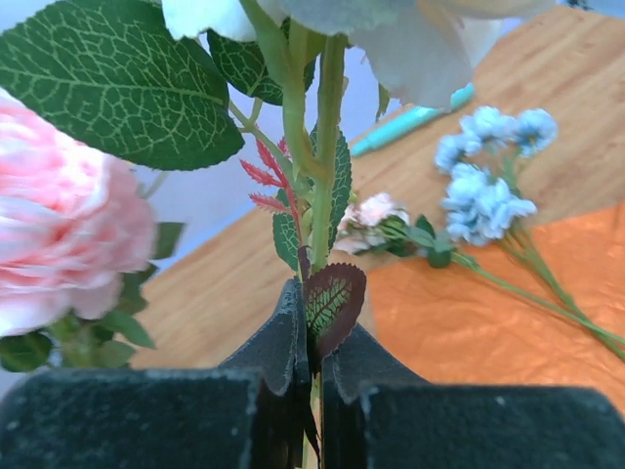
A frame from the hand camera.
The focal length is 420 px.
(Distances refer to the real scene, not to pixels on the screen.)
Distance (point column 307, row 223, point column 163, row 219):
632 millimeters.
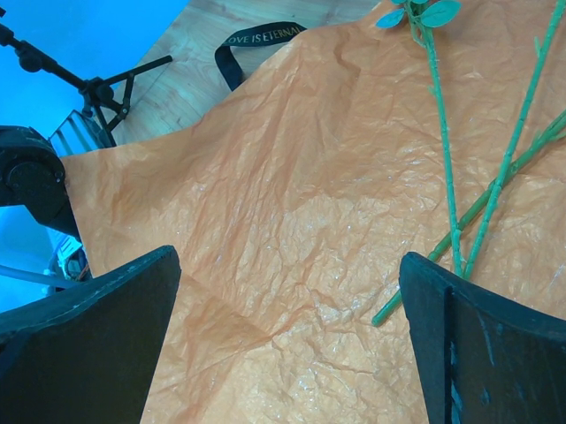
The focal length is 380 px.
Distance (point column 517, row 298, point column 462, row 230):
53 millimeters.
